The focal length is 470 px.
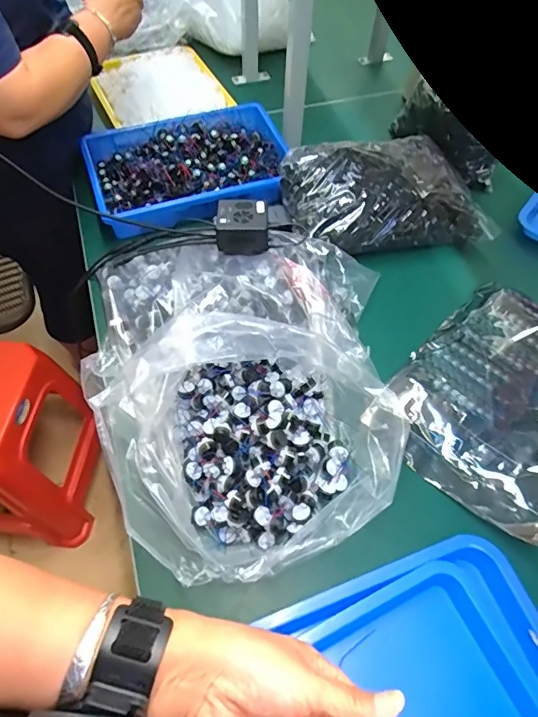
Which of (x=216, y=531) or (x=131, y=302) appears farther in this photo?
(x=131, y=302)

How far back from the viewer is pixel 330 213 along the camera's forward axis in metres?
0.768

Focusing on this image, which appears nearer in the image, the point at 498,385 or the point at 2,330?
the point at 498,385

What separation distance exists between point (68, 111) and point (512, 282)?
82.2 cm

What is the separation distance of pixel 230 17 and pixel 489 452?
110.7 centimetres

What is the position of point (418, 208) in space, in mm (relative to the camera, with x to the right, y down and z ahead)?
(247, -249, 772)

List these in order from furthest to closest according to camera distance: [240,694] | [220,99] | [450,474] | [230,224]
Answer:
[220,99]
[230,224]
[450,474]
[240,694]

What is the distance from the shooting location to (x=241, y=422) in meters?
0.572

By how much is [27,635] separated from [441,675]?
457mm

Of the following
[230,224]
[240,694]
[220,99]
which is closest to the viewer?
[240,694]

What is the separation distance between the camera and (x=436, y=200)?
77.8 centimetres

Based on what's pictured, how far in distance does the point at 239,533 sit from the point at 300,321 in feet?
0.926

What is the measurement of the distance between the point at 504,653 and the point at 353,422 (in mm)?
305

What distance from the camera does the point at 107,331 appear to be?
2.298 feet

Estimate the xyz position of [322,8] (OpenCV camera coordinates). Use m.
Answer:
(0.133, -0.872, 1.161)

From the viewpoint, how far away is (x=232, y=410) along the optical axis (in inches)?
23.04

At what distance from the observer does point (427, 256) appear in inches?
33.30

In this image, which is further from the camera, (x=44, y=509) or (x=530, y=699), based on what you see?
(x=44, y=509)

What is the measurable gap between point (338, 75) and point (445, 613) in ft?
4.113

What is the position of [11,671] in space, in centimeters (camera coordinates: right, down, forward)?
(-13.5, 16.4, 24.3)

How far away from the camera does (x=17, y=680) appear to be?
24.4 cm

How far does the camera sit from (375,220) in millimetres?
764

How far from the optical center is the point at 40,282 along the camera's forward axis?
3.778 feet
